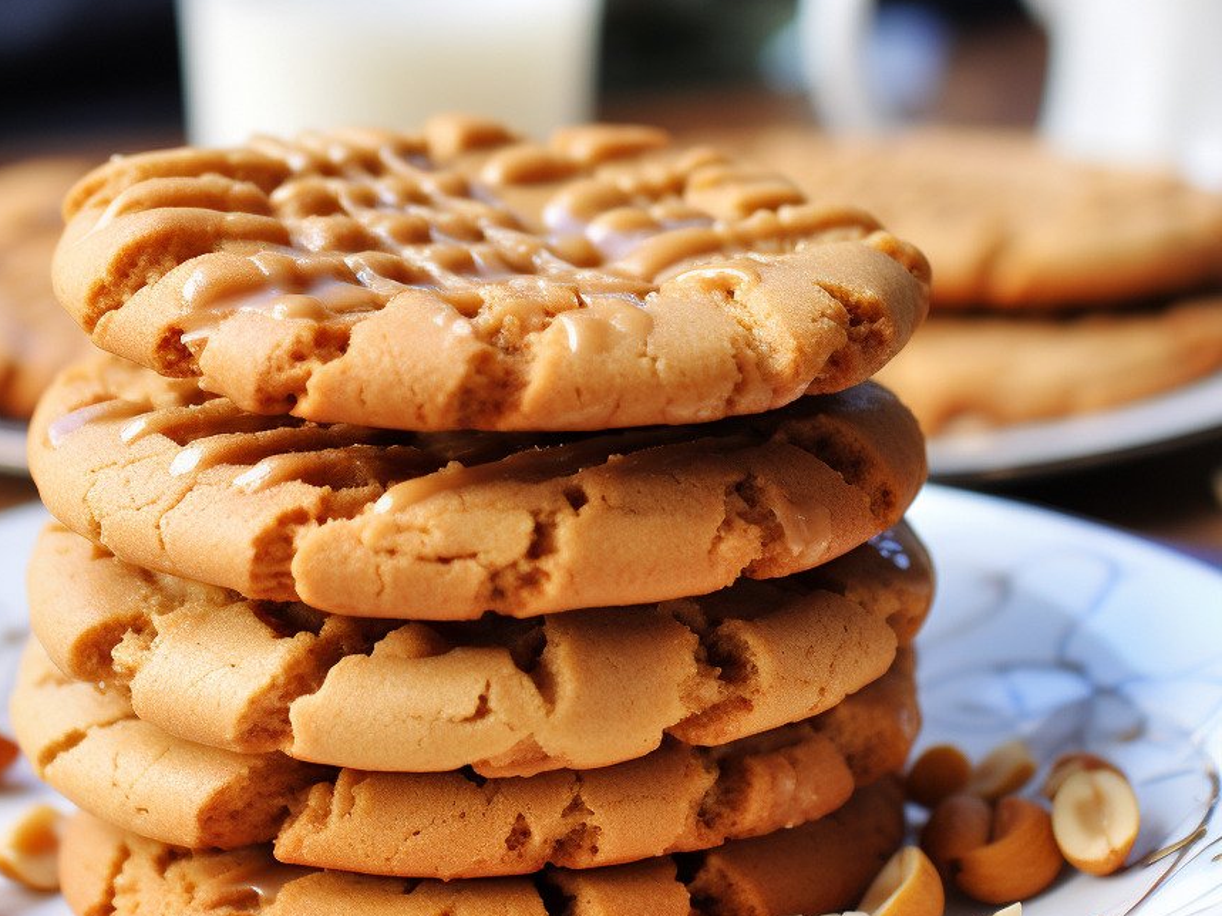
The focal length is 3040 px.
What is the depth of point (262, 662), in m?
0.26
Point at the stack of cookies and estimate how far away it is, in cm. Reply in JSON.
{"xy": [473, 562], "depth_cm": 25.5}
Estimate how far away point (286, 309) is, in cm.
25.7
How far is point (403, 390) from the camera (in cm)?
25.0
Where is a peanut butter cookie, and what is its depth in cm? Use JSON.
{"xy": [480, 662], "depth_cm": 26.2}
